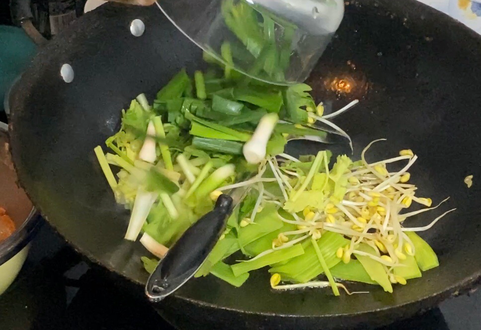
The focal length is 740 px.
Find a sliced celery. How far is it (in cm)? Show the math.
Position in the image: (311, 260)
Edge pixels: (282, 277), (345, 238)
Span in pixels = √((345 − 282)² + (277 − 238)²) = 74 px
Real span ≈ 5.7 cm
Distance from the camera = focal length × real span / span in pixels = 740 × 5.7 / 74 = 57.0 cm
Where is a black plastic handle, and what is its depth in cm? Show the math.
Position in the image: (189, 251)
Edge pixels: (150, 299), (231, 199)
Span in pixels = √((231 − 150)² + (299 − 199)²) = 129 px
Real span ≈ 8.7 cm
Distance from the camera = focal length × real span / span in pixels = 740 × 8.7 / 129 = 49.9 cm
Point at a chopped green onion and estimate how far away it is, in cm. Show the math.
Position in the image: (200, 178)
Edge pixels: (186, 198), (211, 162)
Span in pixels = √((211 − 186)² + (198 − 162)²) = 44 px
Real span ≈ 3.7 cm
Distance from the camera = focal length × real span / span in pixels = 740 × 3.7 / 44 = 62.2 cm
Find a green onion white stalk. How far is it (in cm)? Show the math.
Position in the image: (260, 139)
Edge pixels: (248, 162), (273, 113)
Span in pixels = √((273 − 248)² + (162 − 113)²) = 55 px
Real span ≈ 4.6 cm
Distance from the camera = focal length × real span / span in pixels = 740 × 4.6 / 55 = 61.9 cm
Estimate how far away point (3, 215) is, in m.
0.629
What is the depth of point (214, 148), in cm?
62.1
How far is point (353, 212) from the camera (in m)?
0.622
